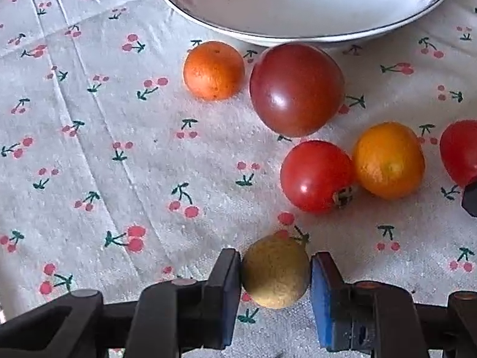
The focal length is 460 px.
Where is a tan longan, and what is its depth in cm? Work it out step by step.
Pixel: (276, 271)
Opposite edges: (274, 232), (276, 310)
Span in pixels = √((276 − 274)² + (310 − 232)²) = 78 px
True span ≈ 2.7 cm
Distance from the camera = focal length × true span ÷ span in pixels = 460 × 2.7 ÷ 78 = 15.9 cm
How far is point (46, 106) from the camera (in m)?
0.229
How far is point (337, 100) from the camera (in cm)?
19.4
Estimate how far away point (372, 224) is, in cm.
18.2
